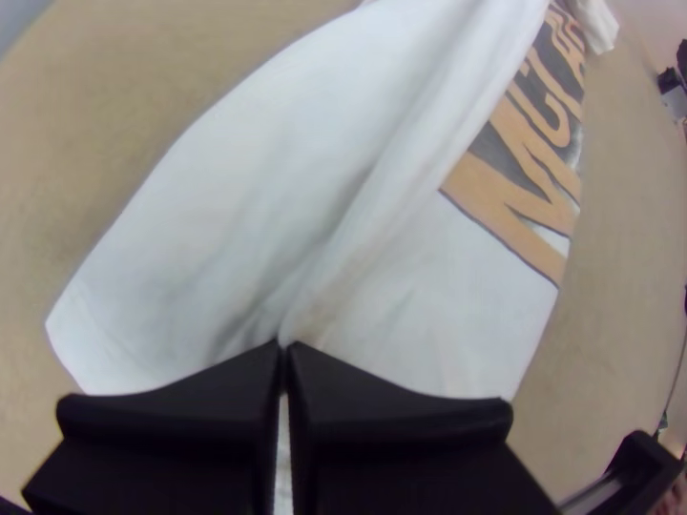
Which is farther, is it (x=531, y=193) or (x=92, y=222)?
(x=531, y=193)

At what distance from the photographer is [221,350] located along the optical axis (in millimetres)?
130

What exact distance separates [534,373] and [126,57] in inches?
12.10

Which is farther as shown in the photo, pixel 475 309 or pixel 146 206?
pixel 475 309

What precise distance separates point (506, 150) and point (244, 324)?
16.3cm

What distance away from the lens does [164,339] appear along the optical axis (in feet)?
0.409

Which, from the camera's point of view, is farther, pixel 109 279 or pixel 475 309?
pixel 475 309

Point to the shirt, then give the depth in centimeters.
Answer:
(268, 182), 13.8 centimeters

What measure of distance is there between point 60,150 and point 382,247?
18.0cm

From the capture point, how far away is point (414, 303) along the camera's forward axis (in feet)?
0.487

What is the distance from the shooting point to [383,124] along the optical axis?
145 millimetres

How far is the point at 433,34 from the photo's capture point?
15.2 cm

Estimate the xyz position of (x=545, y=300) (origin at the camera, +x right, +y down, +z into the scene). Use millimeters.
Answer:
(122, 24, 169)

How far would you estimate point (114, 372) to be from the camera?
118 millimetres

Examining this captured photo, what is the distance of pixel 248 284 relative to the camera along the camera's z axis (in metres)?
0.133

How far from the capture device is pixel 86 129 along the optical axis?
129 millimetres

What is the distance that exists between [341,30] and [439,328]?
0.523 feet

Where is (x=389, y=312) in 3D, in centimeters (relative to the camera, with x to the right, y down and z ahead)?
(2.1, 2.4, 14.6)
